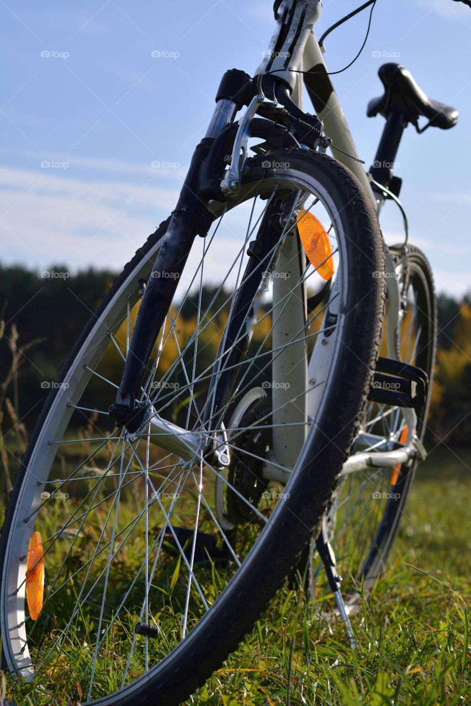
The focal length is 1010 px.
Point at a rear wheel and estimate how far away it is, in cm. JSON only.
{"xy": [385, 488], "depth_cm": 180.0}
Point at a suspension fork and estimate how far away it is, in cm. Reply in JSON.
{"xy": [163, 289], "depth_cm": 118.4}
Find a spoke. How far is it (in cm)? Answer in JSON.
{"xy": [107, 576], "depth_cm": 120.1}
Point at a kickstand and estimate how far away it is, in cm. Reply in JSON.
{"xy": [334, 579], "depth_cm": 140.8}
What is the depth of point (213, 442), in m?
1.163
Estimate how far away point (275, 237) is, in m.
1.240
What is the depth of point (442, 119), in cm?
170.2
